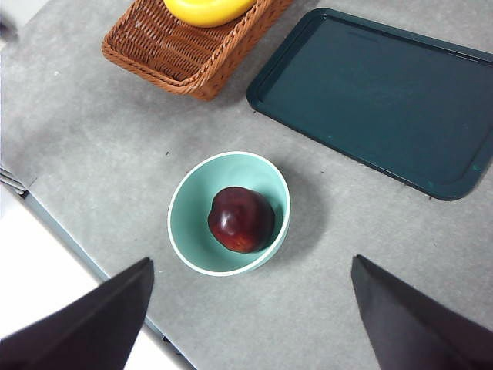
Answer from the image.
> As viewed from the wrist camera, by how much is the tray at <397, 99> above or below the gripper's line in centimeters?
Up: 2.2 centimeters
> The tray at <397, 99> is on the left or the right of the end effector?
Right
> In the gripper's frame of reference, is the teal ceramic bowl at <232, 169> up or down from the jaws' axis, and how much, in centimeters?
Down: 4.5 centimeters
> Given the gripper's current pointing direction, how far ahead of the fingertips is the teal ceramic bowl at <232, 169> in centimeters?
Around 23.9 centimeters
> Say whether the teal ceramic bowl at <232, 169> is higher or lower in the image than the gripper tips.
Higher
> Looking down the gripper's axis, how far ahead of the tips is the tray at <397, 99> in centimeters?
Around 27.2 centimeters
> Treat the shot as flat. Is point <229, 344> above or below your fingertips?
Below
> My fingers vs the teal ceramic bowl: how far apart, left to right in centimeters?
Left: 2.2 centimeters
